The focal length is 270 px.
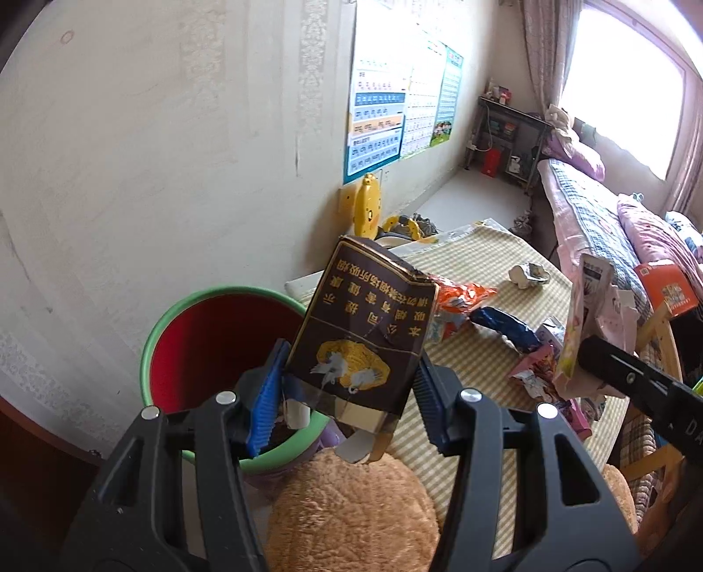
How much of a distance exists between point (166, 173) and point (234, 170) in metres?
0.145

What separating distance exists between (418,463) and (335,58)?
766 millimetres

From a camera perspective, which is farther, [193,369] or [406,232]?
[406,232]

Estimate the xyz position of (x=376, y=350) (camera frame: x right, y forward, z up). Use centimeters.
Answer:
(1.0, 10.1, -2.8)

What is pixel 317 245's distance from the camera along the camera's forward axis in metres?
0.829

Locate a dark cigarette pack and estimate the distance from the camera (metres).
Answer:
(364, 326), 0.104 metres

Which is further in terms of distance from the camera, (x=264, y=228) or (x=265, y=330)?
(x=264, y=228)

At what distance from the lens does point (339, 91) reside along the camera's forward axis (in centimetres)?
56.7

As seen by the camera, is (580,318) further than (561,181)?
No

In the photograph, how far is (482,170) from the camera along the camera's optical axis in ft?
7.356

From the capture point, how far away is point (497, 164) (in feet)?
6.988

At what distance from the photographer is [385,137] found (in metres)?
0.869

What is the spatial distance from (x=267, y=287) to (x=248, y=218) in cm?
22.7

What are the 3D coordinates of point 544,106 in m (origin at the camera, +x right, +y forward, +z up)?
(1.812, 1.645, 1.582)

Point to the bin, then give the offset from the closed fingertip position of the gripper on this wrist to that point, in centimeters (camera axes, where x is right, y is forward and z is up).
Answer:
(211, 334), offset (-20.7, 23.3, -5.1)

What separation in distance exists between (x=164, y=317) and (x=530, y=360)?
49.5 cm

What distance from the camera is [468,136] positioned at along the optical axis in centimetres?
201.2

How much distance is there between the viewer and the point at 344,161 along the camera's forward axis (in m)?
0.742

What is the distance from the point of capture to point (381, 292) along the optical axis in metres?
0.110
